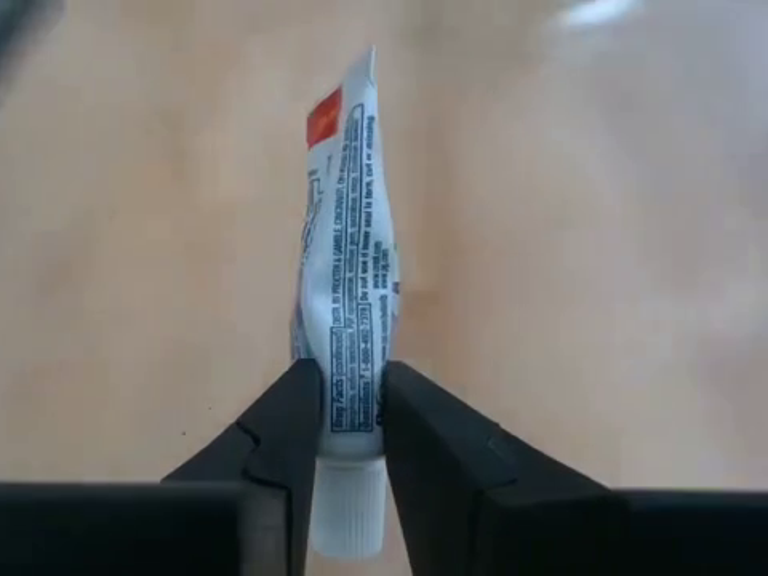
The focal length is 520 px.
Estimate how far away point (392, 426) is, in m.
0.095
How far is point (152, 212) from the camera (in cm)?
20.2
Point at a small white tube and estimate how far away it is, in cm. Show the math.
Location: (348, 295)
Endpoints: (298, 299), (397, 305)
Span in the image = √((397 − 298)² + (305 − 299)²) = 99 px
Actual span ≈ 2.0 cm
Distance = focal length × actual span ÷ span in the image = 520 × 2.0 ÷ 99 = 10.5 cm
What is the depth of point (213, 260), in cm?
19.3
